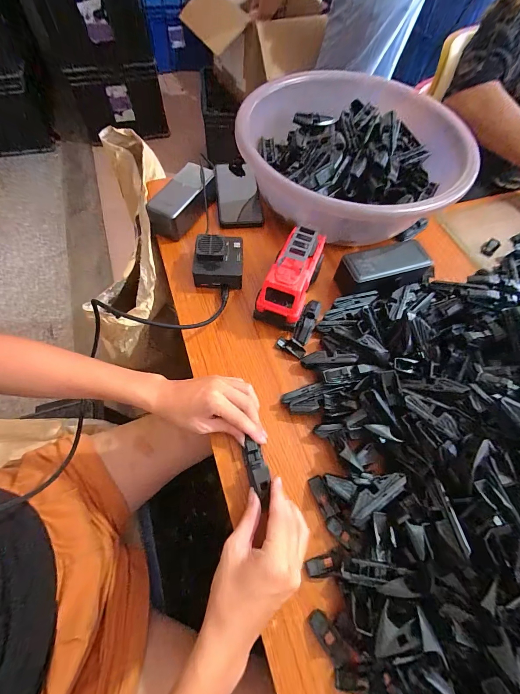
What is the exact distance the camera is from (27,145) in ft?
5.607

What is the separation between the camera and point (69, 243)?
1.441m

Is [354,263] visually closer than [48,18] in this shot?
Yes

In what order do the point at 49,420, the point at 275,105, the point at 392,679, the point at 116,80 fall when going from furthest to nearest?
the point at 116,80, the point at 49,420, the point at 275,105, the point at 392,679

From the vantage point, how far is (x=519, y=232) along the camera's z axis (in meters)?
0.539

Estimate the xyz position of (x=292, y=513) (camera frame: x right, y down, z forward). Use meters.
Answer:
(0.031, 0.158, 0.282)

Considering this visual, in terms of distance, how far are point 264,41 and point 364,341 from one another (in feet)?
4.763

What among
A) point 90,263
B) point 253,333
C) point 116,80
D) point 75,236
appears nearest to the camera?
point 253,333

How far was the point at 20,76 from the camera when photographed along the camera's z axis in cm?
156.8

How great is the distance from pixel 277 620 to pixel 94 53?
243.1 cm

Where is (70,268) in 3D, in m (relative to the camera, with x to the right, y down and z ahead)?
(-0.839, -0.346, 1.317)

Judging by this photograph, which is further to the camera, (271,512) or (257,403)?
(257,403)

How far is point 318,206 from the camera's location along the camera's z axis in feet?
1.282

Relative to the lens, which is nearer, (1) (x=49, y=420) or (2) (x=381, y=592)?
(2) (x=381, y=592)

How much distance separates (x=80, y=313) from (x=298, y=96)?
3.603ft

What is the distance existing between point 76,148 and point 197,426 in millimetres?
2111

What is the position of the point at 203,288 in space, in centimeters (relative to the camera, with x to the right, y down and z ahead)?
(-8.5, -8.7, 44.8)

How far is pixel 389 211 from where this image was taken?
38.5 cm

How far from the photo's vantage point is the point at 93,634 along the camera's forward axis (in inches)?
15.37

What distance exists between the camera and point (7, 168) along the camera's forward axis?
1.715m

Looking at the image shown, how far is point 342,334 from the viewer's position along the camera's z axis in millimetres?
387

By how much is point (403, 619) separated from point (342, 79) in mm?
774

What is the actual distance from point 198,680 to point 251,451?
0.174 meters
